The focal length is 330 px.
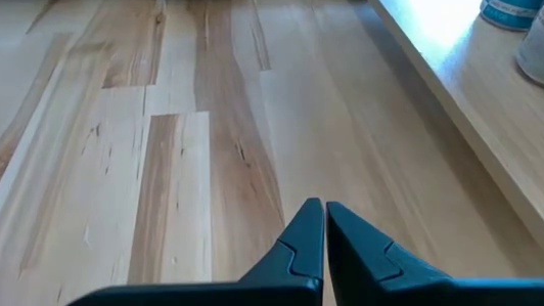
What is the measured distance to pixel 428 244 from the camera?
18.7cm

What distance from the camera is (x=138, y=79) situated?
296 mm

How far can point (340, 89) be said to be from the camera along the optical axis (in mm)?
283

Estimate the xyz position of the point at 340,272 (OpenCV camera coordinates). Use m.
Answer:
(0.017, 0.029, 0.080)

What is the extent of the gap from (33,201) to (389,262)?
0.227 meters

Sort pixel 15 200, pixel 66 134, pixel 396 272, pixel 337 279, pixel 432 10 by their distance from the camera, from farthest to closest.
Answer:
pixel 432 10 → pixel 66 134 → pixel 15 200 → pixel 337 279 → pixel 396 272

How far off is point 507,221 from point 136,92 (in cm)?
28.9

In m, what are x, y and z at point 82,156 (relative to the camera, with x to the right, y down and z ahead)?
(-0.130, 0.002, 0.238)

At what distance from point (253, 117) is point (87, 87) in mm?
144

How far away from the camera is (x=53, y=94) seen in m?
0.282

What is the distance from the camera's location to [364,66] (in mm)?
306

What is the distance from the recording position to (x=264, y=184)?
21.9cm

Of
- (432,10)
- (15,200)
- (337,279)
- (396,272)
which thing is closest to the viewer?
(396,272)

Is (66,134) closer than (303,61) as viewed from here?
Yes

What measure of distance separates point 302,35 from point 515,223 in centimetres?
25.4

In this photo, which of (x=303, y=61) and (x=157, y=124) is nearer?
(x=157, y=124)

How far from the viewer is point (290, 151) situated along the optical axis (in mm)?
238

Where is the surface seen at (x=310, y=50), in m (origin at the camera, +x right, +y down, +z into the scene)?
(0.038, -0.100, 0.325)

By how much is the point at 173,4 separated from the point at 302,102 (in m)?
0.218

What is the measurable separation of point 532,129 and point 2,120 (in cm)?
36.5

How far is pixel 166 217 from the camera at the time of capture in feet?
0.671

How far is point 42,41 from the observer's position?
13.17 inches

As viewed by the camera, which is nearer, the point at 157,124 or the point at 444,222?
the point at 444,222
